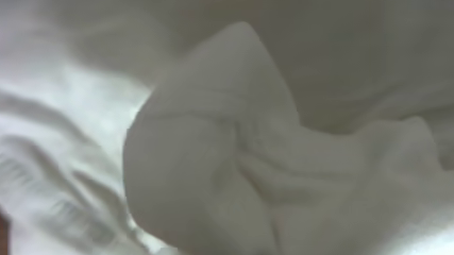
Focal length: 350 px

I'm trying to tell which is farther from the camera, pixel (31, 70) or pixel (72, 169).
pixel (72, 169)
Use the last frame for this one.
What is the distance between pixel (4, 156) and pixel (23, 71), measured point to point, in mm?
37mm
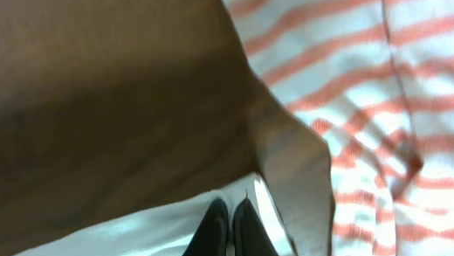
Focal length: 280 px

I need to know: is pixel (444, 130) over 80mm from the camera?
yes
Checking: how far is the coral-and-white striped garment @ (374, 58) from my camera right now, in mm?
150mm
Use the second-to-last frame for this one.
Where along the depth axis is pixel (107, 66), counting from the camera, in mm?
119mm
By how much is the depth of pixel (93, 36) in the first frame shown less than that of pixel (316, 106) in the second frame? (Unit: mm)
39mm
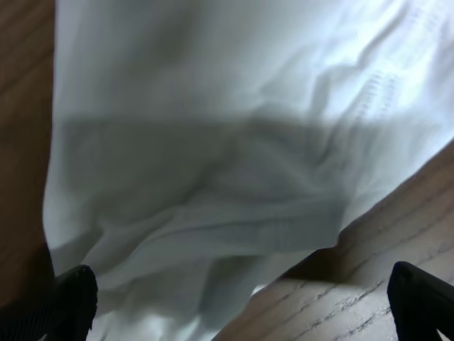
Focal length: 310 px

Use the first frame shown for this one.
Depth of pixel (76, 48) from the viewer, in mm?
117mm
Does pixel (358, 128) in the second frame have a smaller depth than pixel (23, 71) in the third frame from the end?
no
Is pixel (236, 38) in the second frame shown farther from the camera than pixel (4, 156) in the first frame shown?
yes
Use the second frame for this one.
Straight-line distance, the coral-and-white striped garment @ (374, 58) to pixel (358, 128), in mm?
40mm
